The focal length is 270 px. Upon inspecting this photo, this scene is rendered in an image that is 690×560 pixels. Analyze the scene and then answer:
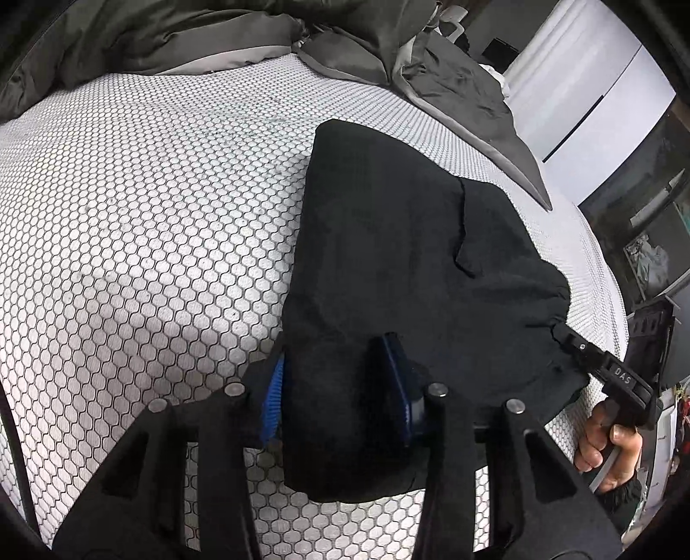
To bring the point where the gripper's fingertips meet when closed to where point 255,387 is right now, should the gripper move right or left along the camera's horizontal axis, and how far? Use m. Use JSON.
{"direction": "left", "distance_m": 0.028}

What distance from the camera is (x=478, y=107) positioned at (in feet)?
1.902

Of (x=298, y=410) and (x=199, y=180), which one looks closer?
(x=298, y=410)

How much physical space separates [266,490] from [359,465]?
6.0 cm

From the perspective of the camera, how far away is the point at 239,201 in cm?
19.5

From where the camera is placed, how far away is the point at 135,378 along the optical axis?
108mm

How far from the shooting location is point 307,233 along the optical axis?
154mm

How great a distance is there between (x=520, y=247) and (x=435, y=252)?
0.441ft

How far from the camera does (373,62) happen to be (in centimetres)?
42.0

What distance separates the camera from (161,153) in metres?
0.189

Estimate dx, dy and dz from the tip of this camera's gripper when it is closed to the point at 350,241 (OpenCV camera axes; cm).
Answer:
(0.6, -5.5, 2.2)

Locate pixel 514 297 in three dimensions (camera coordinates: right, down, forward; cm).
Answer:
(16.6, 2.0, 21.3)

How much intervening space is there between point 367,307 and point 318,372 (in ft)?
0.154

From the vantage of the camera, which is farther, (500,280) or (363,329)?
(500,280)

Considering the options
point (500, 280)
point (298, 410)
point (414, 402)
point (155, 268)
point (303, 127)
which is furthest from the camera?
point (303, 127)

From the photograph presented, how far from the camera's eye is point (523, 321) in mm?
209

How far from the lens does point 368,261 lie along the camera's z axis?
0.153 m

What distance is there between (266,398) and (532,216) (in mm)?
620

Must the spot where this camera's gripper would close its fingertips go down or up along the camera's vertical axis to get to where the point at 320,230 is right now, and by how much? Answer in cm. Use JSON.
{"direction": "up", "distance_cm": 6.1}

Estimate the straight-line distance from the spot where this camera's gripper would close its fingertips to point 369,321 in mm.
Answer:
21

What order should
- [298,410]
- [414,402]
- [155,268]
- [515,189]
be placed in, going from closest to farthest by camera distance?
1. [414,402]
2. [298,410]
3. [155,268]
4. [515,189]

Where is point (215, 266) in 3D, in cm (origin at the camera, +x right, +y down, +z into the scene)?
(-8.2, -0.7, 16.2)

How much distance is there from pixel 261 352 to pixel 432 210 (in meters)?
0.158

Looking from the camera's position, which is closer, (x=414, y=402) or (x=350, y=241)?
(x=414, y=402)

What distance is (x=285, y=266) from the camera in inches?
7.19

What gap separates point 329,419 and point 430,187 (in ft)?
0.599

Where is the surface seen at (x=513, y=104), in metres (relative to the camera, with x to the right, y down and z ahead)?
(1.532, -1.510, 1.587)
